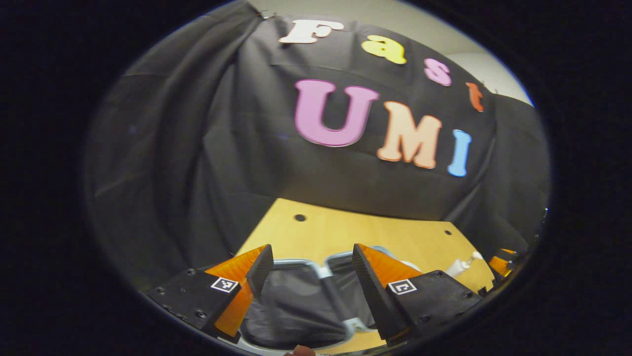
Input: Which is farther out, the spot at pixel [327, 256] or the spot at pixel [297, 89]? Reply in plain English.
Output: The farther one is the spot at pixel [297, 89].
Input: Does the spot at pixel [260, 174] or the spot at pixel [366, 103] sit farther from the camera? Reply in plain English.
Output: Looks like the spot at pixel [260, 174].
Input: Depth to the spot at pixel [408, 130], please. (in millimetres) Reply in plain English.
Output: 571 mm from the camera.
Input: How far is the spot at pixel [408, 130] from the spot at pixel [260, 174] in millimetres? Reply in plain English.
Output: My estimate is 711 mm.
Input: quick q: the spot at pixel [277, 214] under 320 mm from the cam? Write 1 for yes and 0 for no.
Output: 0
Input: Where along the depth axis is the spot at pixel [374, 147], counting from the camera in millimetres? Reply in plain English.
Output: Close to 611 mm.
